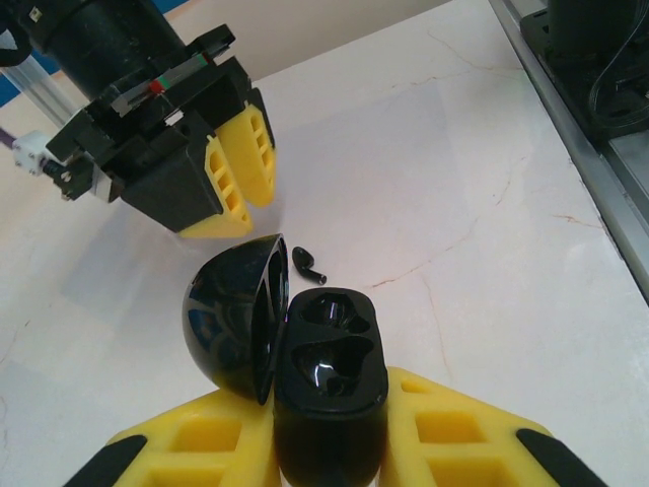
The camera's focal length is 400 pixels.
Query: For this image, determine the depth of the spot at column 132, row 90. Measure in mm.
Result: approximately 168 millimeters
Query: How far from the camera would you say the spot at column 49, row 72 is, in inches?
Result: approximately 27 inches
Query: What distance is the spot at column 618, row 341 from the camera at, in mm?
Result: approximately 162 millimeters
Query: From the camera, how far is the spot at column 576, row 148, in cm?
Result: approximately 24 centimeters
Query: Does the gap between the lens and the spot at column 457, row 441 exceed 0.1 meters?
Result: no
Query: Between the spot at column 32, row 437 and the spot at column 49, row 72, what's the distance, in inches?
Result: approximately 26 inches
